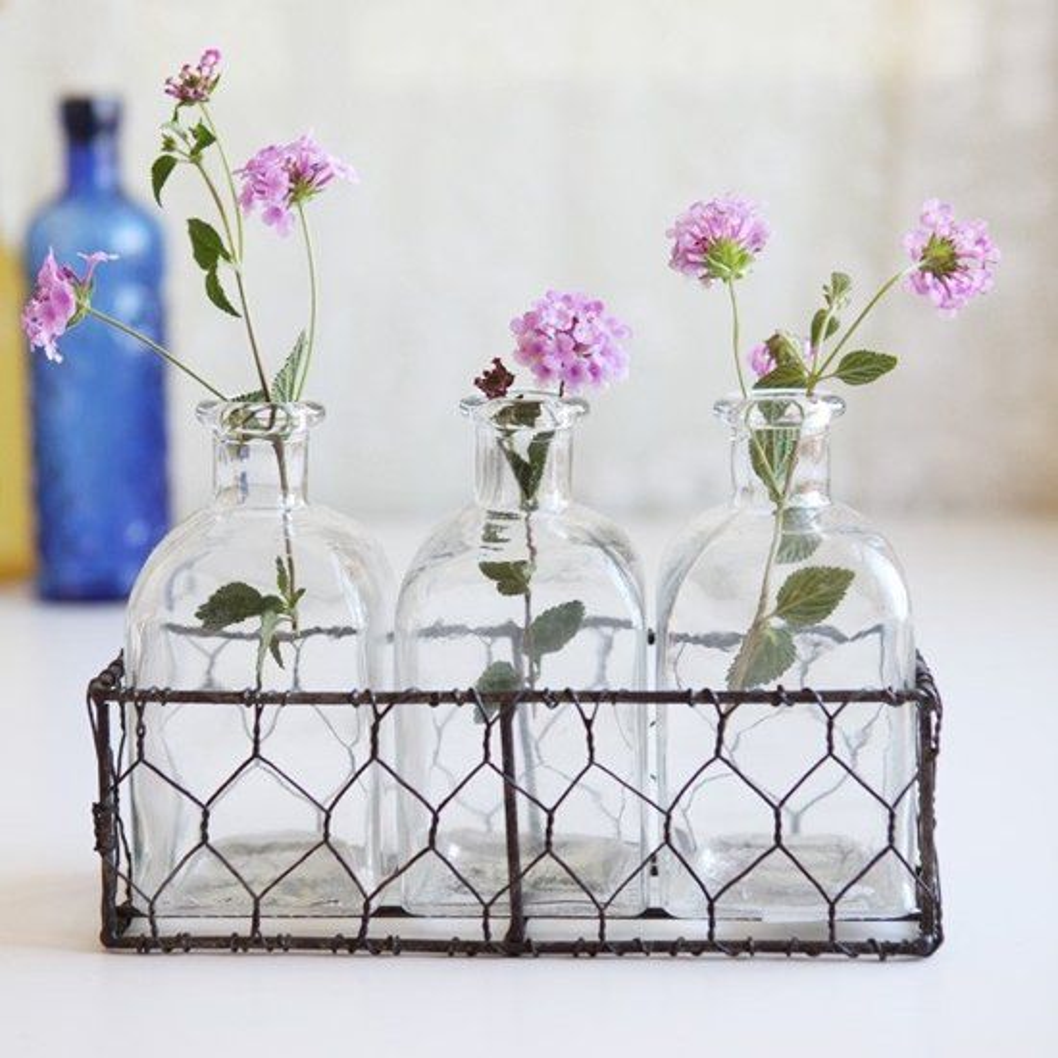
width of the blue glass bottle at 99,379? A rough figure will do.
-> 6 cm
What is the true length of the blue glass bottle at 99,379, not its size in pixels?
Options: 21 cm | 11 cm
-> 21 cm
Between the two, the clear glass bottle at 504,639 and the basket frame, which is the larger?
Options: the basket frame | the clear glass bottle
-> the basket frame
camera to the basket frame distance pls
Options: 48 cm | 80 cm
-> 80 cm
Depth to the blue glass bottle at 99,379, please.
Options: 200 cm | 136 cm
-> 136 cm
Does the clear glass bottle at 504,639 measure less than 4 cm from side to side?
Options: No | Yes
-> No
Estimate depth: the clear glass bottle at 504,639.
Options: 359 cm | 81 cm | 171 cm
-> 81 cm
